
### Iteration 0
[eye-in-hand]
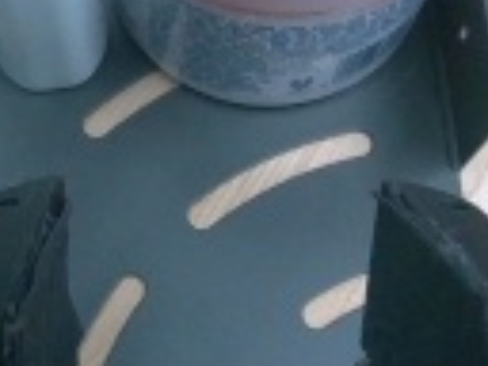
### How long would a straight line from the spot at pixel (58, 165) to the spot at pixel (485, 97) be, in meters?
approximately 0.114 metres

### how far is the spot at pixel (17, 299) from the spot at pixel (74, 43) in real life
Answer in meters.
approximately 0.148 metres

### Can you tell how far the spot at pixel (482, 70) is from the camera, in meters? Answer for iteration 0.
approximately 0.217 metres


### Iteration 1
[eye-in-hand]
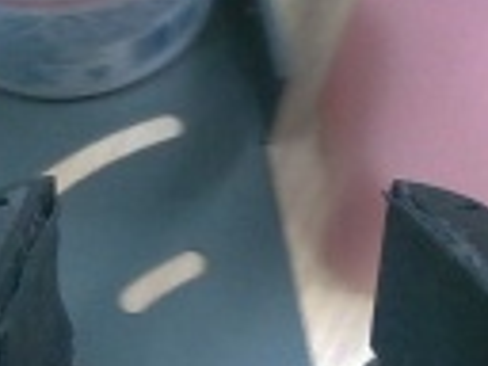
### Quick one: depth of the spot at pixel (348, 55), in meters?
approximately 0.192 metres

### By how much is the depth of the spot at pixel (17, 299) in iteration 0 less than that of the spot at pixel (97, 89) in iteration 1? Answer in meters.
0.152 metres

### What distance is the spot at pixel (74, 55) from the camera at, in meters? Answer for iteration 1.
approximately 0.212 metres

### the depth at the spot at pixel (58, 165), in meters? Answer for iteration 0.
approximately 0.230 metres

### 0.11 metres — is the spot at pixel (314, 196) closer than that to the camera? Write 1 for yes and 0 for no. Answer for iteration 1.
0

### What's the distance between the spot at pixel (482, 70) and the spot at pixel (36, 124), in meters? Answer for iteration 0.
approximately 0.120 metres

